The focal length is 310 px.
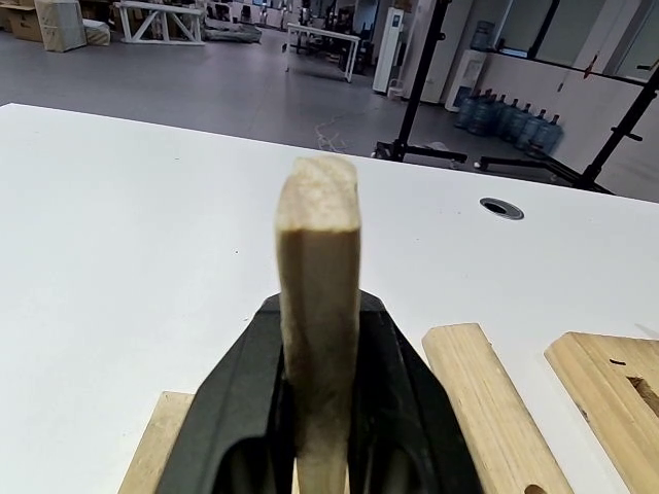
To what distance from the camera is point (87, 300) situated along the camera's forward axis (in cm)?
20.3

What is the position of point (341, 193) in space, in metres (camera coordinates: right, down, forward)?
(0.002, -0.014, 0.056)

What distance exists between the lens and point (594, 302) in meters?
0.29

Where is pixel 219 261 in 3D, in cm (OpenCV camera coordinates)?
(-8.8, -0.6, 25.1)

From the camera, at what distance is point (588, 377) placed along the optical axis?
7.50 inches

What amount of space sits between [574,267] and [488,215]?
0.11m

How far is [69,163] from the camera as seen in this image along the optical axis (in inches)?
13.09

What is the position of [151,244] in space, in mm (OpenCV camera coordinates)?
(-144, -21, 254)

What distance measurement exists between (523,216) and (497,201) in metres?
0.04

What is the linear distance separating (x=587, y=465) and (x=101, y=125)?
59.8 cm

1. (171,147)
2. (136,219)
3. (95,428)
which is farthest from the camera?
(171,147)

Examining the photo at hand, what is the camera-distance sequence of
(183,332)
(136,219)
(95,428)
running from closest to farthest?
1. (95,428)
2. (183,332)
3. (136,219)

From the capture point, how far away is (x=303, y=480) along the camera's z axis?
0.240 ft

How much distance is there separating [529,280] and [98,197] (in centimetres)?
41.8

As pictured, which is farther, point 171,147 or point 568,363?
point 171,147

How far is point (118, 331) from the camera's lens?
18.9 centimetres

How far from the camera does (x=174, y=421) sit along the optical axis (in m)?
0.14

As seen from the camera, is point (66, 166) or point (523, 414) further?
point (66, 166)

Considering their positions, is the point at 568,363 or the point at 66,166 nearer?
the point at 568,363

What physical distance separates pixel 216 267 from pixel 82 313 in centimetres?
8.7

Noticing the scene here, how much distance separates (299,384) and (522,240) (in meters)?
0.39

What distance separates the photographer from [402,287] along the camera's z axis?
0.866 feet

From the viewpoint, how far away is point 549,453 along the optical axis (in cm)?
14.7
